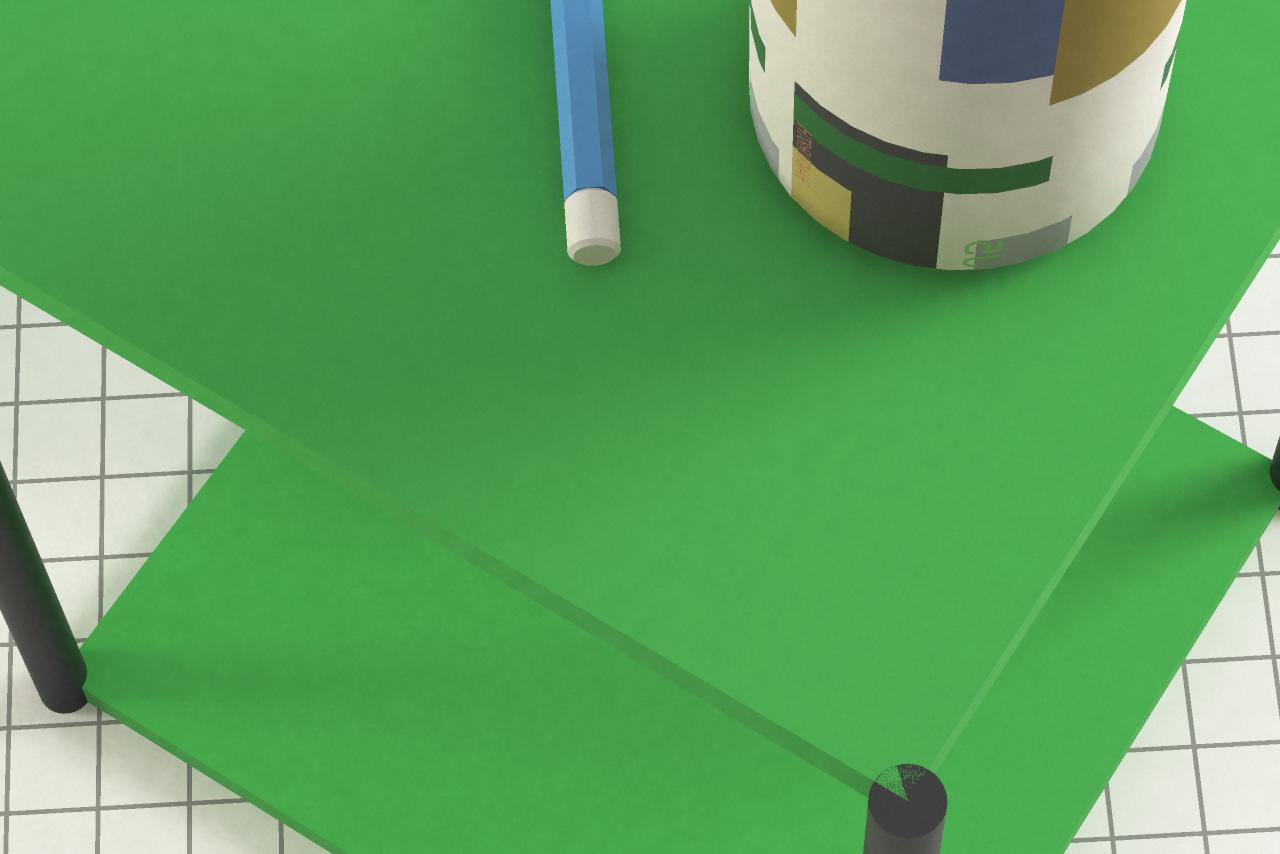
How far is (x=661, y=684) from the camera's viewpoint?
3.118 feet

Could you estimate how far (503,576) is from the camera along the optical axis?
686 mm

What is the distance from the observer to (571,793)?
93.8 centimetres

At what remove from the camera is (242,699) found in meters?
0.951

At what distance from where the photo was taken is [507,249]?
2.323 feet

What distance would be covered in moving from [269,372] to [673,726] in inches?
10.79

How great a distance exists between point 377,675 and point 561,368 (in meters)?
0.273

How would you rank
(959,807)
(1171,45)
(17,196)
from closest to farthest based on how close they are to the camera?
(1171,45) < (17,196) < (959,807)

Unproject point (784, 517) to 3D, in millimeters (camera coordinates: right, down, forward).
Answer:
(27, 17, 682)

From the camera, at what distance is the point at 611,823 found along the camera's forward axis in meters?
0.934

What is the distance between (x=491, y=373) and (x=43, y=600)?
24.2 centimetres

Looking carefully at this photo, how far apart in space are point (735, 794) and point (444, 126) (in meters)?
0.272

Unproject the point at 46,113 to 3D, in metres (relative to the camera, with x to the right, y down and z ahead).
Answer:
(-0.117, -0.062, 0.723)

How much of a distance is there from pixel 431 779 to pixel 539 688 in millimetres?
37

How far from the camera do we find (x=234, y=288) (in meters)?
0.706

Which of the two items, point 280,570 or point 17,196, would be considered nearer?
point 17,196

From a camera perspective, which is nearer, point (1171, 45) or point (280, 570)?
point (1171, 45)

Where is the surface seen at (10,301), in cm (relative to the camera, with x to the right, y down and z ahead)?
(-17.3, -3.5, 101.5)

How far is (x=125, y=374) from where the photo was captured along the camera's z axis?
1.004 meters

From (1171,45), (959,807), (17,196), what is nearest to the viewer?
(1171,45)

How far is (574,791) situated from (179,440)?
0.495 ft

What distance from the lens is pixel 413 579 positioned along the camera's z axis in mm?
965

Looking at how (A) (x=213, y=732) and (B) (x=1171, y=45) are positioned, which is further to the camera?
(A) (x=213, y=732)
